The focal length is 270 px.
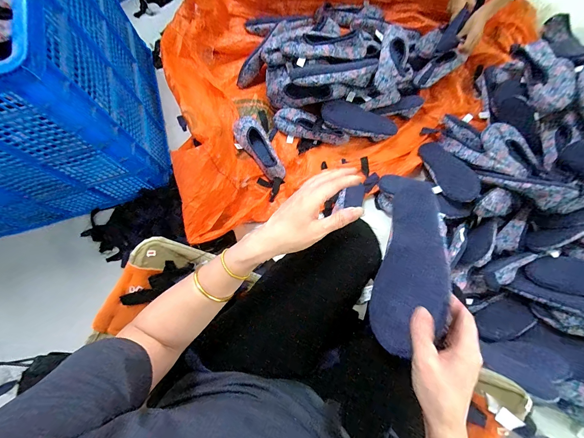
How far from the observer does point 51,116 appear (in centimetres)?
54.8

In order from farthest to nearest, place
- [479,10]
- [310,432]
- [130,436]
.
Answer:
[479,10] > [310,432] > [130,436]

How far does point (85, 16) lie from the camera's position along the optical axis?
0.663 m

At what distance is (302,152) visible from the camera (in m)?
0.921

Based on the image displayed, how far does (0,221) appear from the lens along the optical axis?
0.819 metres

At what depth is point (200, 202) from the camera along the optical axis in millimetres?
738

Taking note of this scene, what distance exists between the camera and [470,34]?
2.784 feet

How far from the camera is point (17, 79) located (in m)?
0.450

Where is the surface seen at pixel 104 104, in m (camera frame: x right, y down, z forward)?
(-0.440, -0.268, 0.627)

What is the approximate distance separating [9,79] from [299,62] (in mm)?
666

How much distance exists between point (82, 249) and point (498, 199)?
170.9 cm

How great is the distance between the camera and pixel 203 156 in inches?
27.94

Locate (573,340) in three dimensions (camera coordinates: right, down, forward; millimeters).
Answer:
(676, 291, 643)

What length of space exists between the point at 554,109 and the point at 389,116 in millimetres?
431

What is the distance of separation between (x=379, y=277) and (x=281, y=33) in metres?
0.901

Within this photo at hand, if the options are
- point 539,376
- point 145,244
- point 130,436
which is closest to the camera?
point 130,436

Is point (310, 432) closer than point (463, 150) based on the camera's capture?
Yes

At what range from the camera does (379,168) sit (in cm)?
90.3

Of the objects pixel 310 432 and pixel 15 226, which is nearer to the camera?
pixel 310 432

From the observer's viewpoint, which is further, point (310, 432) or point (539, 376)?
point (539, 376)

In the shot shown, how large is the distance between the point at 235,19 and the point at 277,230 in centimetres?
110.2

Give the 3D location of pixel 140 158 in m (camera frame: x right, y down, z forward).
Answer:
(-0.436, -0.173, 0.769)

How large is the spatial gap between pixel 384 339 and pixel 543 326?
2.119 feet
